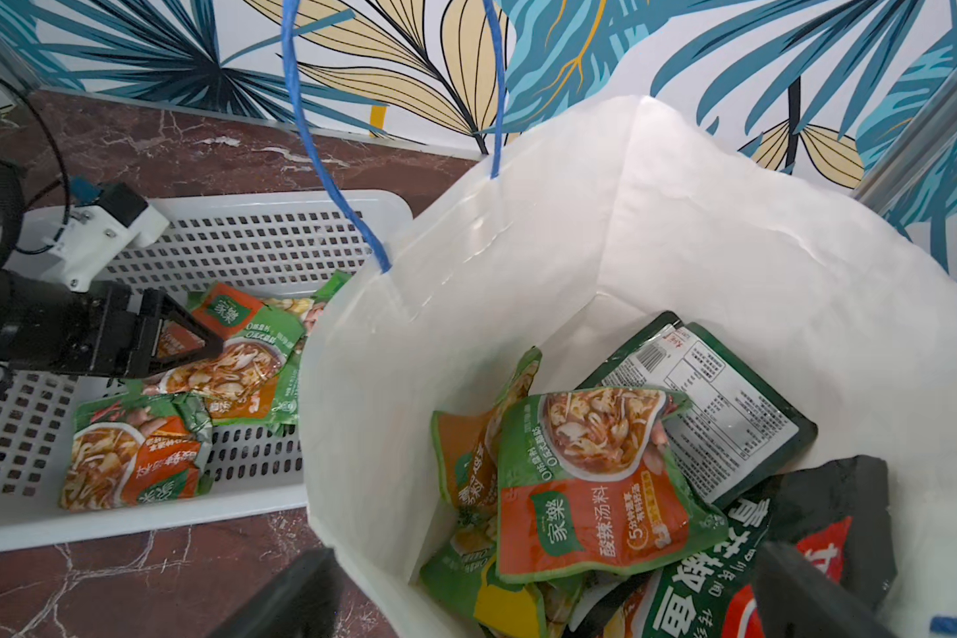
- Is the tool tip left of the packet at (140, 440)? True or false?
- false
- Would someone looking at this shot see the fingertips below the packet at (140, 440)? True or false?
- true
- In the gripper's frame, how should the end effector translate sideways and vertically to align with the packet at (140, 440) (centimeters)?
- 34.5 centimeters left, 16.9 centimeters down
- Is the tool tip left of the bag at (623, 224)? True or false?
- true
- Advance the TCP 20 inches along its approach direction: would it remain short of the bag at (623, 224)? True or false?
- false
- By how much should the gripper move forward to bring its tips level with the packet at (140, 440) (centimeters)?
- roughly 22.6 centimeters
